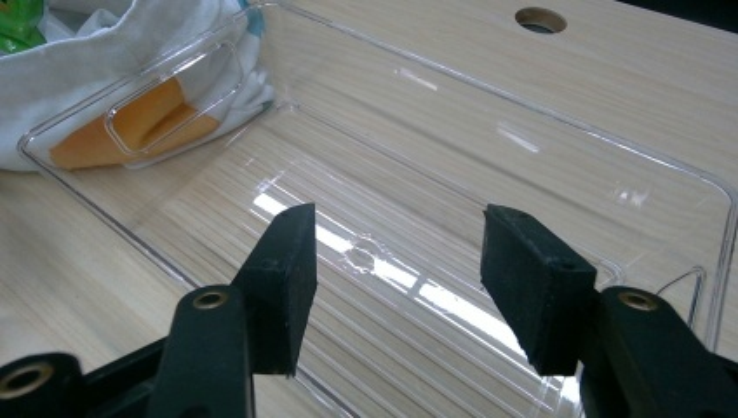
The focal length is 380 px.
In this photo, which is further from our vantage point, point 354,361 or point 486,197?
point 486,197

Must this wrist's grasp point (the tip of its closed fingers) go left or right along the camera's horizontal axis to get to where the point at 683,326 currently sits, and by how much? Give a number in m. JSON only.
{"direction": "right", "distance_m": 0.042}

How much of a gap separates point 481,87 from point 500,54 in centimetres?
5.2

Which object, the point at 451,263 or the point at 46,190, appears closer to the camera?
the point at 451,263

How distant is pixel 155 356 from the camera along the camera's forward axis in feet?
0.216

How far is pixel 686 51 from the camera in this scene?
339 mm

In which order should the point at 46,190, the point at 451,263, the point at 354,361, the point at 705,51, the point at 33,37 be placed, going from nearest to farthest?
the point at 354,361 < the point at 451,263 < the point at 46,190 < the point at 33,37 < the point at 705,51

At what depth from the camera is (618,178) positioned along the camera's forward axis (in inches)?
9.92

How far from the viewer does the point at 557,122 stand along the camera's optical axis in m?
0.283

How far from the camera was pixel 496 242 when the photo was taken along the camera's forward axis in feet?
0.300

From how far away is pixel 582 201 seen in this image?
0.790 feet

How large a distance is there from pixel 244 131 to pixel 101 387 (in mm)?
232

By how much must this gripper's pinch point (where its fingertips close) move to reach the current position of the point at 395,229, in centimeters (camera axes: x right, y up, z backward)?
(0.8, -0.6, -11.5)

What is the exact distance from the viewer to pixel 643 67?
324 mm

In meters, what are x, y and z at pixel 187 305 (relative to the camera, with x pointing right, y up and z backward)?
(-0.032, -0.017, -0.066)

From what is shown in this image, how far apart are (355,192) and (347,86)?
107mm

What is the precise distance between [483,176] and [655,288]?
0.114 m

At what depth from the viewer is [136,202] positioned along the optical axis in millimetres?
235

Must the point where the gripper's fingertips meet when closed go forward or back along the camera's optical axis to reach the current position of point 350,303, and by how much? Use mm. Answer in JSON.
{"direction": "forward", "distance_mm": 88}

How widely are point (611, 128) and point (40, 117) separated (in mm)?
359

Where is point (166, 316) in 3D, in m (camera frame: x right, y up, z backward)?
(-0.105, -0.056, -0.195)

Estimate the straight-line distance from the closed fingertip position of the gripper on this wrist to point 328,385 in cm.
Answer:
10.4

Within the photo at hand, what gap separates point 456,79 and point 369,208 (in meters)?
0.149

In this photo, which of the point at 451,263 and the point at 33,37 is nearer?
the point at 451,263

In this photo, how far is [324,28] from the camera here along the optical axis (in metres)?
0.351

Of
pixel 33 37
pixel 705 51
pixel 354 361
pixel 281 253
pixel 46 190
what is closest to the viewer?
pixel 281 253

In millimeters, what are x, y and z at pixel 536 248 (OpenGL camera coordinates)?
(34, -8, -77)
